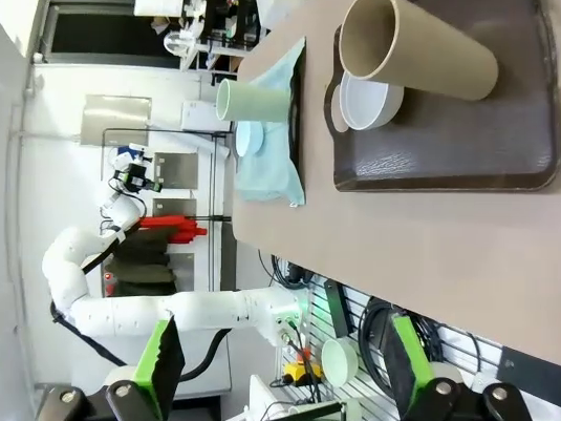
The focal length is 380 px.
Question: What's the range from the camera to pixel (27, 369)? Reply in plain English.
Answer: Measured from the camera, pixel (27, 369) is 3.431 meters away.

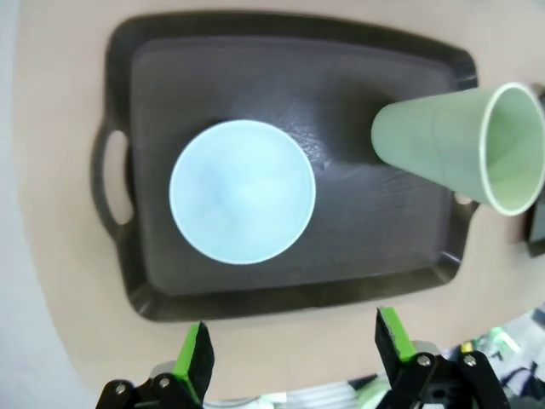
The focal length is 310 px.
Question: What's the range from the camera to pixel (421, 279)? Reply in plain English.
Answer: Measured from the camera, pixel (421, 279) is 0.370 meters away.

